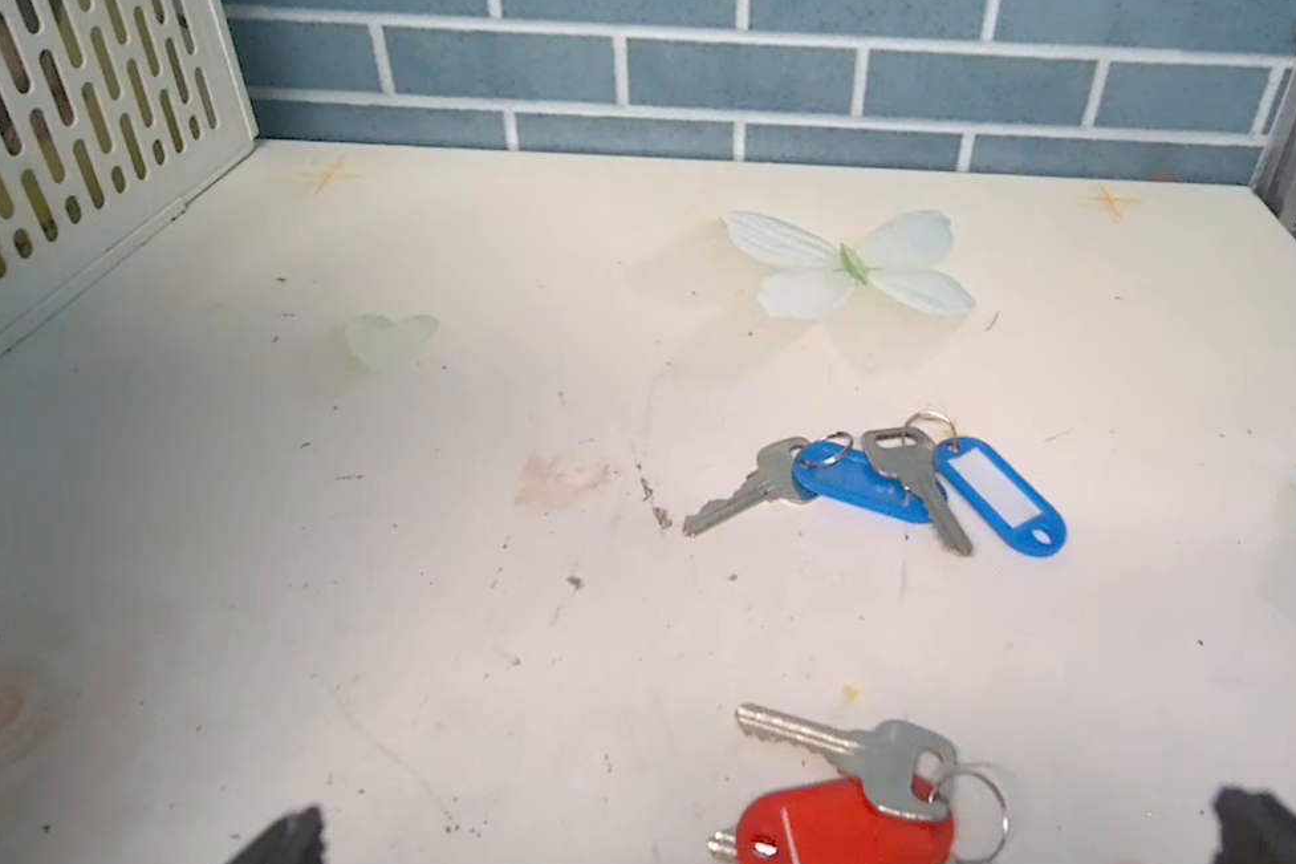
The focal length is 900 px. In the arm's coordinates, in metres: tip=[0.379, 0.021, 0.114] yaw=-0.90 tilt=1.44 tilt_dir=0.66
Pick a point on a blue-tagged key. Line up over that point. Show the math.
Blue-tagged key: at (971, 469)
Where the gripper would land: below the image
Gap right in the image: about 0.076 m
Gap up in the image: about 0.171 m
Image right, in the arm's axes = (cos(yaw), sin(yaw)) = (cos(-0.90), sin(-0.90)) = (0.622, -0.783)
Image up, in the arm's axes = (-sin(yaw), cos(yaw)) = (0.783, 0.622)
Move = gap right * image right + gap up * image up = 0.076 * (0.622, -0.783) + 0.171 * (0.783, 0.622) = (0.181, 0.047) m
New position = tip + move = (0.379, 0.021) + (0.181, 0.047) = (0.560, 0.068) m
Length of the move = sqrt(0.181^2 + 0.047^2) = 0.187 m
Lined up already (within 0.02 m)? 0.187 >= 0.02, so no
